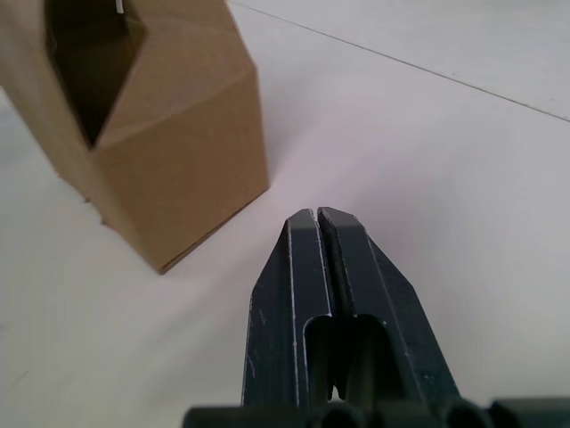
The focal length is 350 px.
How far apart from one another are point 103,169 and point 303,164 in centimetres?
10.0

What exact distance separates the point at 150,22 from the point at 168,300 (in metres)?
0.099

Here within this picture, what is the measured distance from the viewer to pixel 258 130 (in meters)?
0.150

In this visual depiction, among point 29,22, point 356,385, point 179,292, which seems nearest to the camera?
point 356,385

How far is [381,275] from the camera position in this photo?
0.068m

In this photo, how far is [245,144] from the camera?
0.485ft

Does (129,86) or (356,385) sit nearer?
(356,385)

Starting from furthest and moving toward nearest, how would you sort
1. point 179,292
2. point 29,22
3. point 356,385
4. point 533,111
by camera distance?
point 533,111, point 179,292, point 29,22, point 356,385

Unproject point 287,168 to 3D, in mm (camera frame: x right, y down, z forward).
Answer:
(1, -23, 181)

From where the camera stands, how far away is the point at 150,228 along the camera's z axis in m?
0.132

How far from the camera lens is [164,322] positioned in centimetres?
13.2

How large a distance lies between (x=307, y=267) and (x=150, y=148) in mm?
75

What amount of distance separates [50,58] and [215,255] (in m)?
0.090

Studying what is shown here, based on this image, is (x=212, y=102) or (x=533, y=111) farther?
(x=533, y=111)

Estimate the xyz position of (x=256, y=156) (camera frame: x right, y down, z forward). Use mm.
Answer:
(-12, -26, 157)

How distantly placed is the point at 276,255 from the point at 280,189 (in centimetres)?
10.1

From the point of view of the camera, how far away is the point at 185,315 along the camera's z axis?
134 millimetres

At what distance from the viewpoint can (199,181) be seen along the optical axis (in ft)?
0.455

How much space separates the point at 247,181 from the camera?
0.161 metres

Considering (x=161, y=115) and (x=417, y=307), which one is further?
(x=161, y=115)

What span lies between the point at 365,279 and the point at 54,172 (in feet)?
0.608

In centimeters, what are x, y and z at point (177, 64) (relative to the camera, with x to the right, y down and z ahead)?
(-3.5, -4.9, 11.4)

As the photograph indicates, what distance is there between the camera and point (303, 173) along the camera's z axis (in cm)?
17.7
